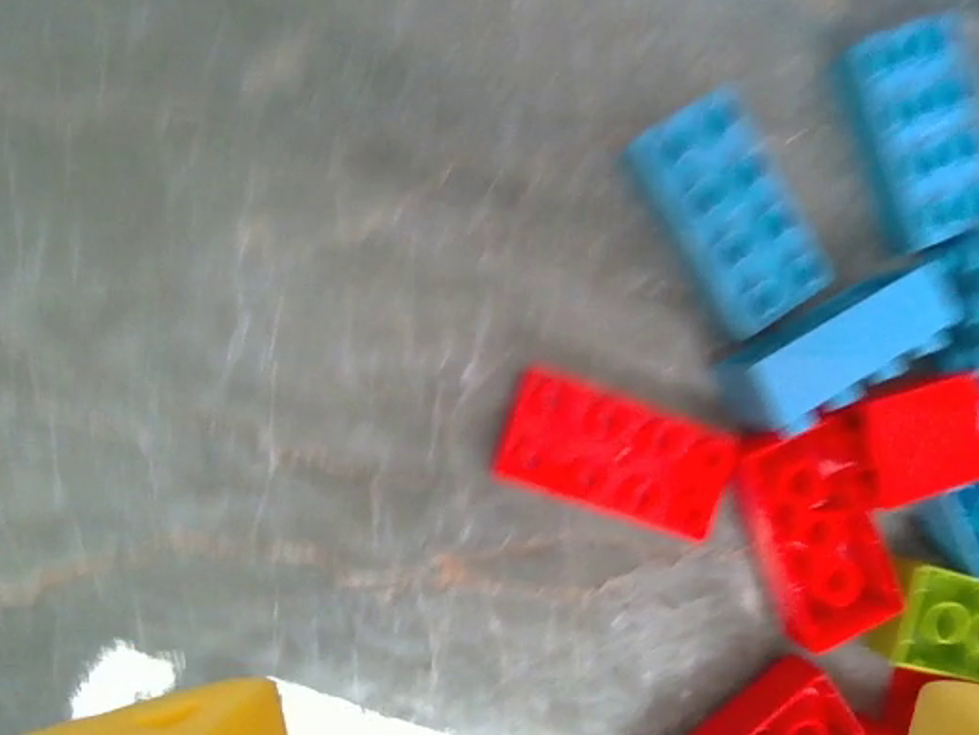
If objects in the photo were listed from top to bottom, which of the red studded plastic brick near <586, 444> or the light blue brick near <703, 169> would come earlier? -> The light blue brick
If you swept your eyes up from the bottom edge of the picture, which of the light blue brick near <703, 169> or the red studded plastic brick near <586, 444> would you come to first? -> The red studded plastic brick
